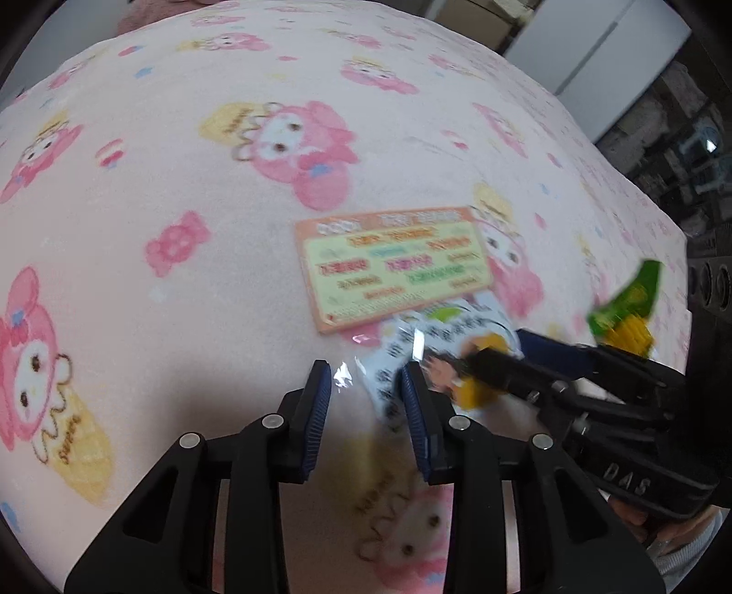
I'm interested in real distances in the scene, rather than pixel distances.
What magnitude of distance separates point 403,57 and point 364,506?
1.507 feet

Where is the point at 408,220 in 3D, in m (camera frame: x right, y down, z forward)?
(0.024, -0.042, 0.147)

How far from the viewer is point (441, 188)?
170 mm

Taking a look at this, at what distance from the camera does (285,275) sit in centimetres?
11.3

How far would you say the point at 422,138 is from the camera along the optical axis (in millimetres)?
188

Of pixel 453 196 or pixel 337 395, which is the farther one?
pixel 453 196

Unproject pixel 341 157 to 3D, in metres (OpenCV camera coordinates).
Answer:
(-0.013, -0.081, 0.148)

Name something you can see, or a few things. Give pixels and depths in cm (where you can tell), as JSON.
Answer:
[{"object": "white cabinet", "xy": [609, 50]}, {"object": "pink blanket", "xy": [183, 151], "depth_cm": 11.4}, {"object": "orange-framed yellow card", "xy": [394, 265], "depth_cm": 13.4}]

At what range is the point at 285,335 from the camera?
105 mm

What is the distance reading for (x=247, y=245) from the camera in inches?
4.38

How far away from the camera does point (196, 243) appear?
0.103 meters

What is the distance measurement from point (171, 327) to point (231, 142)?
0.105 m

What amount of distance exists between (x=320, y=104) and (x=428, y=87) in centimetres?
16.9

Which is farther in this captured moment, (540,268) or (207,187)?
(540,268)

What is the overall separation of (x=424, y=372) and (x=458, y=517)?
0.257ft

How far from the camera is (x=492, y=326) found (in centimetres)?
14.3

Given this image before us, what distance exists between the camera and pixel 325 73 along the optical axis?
0.189 metres
